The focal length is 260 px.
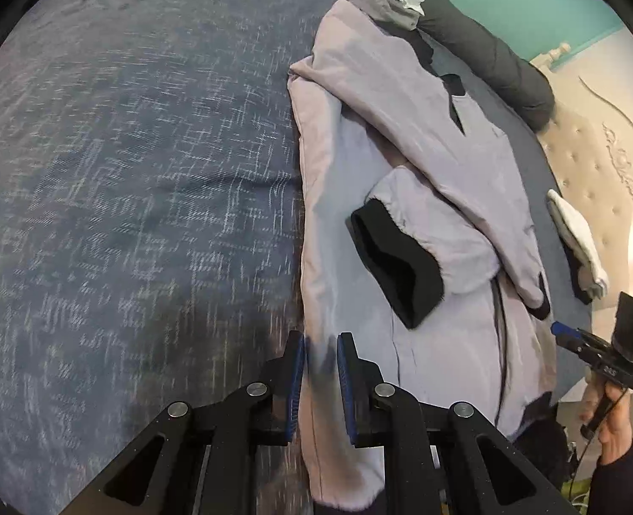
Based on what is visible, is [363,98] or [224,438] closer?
[224,438]

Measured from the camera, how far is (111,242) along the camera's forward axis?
10.0 cm

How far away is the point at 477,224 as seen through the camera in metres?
0.258

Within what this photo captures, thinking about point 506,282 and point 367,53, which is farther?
point 506,282

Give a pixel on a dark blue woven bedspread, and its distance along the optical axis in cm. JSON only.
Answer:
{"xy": [140, 184], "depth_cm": 11.5}

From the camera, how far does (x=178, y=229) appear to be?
4.78 inches

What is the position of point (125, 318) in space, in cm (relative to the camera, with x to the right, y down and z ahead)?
(-8.9, 2.7, 9.7)

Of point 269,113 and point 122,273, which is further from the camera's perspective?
point 269,113

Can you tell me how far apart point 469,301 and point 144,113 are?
0.307 meters

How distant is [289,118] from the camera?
0.183 m

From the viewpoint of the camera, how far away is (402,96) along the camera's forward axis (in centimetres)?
23.9

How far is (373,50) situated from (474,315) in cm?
30.7

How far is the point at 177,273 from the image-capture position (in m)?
0.115

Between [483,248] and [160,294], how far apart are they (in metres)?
0.288

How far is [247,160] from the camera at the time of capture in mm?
156

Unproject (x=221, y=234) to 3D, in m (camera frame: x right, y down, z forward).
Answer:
(-0.050, -0.012, 0.133)

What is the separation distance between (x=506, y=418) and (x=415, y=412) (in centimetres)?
27.9

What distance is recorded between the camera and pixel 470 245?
0.234m
